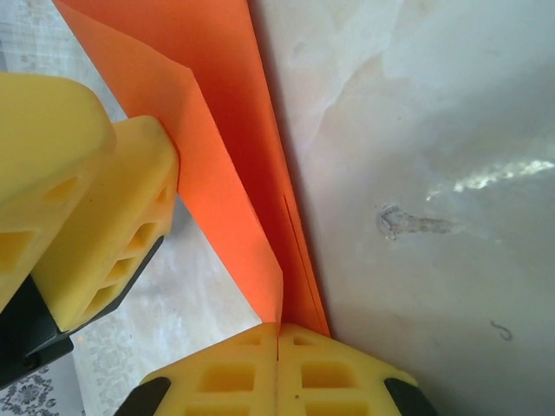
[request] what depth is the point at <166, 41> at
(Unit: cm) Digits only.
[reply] 10.6
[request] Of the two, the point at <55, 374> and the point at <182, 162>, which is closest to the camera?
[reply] point at <182, 162>
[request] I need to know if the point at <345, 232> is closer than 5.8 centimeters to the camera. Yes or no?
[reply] no
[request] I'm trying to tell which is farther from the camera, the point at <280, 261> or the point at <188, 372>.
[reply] point at <280, 261>
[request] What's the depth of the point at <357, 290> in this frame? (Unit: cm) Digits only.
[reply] 7.6
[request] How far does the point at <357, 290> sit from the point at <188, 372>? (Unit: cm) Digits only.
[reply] 3.9
